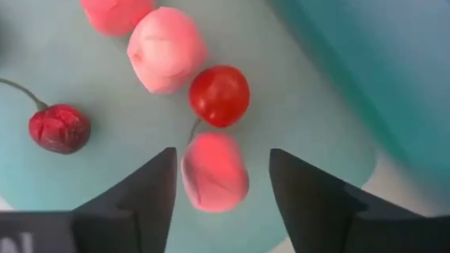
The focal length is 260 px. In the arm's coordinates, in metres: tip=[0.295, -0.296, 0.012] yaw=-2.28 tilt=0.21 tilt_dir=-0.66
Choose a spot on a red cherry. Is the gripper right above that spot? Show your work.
Red cherry: at (220, 96)
Spot straight below the gripper: (220, 166)
Gap right in the image: about -0.001 m
Gap up in the image: about 0.029 m
Image right, in the arm's axes = (cos(yaw), sin(yaw)) = (cos(-2.28), sin(-2.28)) = (-0.651, -0.759)
Image up, in the arm's axes = (-sin(yaw), cos(yaw)) = (0.759, -0.651)
Move = gap right * image right + gap up * image up = -0.001 * (-0.651, -0.759) + 0.029 * (0.759, -0.651) = (0.023, -0.018) m
Goal = tip + move = (0.295, -0.296) + (0.023, -0.018) = (0.318, -0.314) m
Length of the move = sqrt(0.023^2 + (-0.018)^2) = 0.029 m
Lined up (within 0.02 m)? 0.029 >= 0.02, so no
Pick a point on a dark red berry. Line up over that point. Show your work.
Dark red berry: at (59, 129)
Spot straight below the gripper: (220, 166)
Gap right in the image: about -0.070 m
Gap up in the image: about 0.014 m
Image right, in the arm's axes = (cos(yaw), sin(yaw)) = (cos(-2.28), sin(-2.28)) = (-0.651, -0.759)
Image up, in the arm's axes = (-sin(yaw), cos(yaw)) = (0.759, -0.651)
Move = gap right * image right + gap up * image up = -0.070 * (-0.651, -0.759) + 0.014 * (0.759, -0.651) = (0.056, 0.044) m
Goal = tip + move = (0.295, -0.296) + (0.056, 0.044) = (0.351, -0.252) m
Length of the move = sqrt(0.056^2 + 0.044^2) = 0.071 m
Already lined up (within 0.02 m)? 0.071 >= 0.02, so no
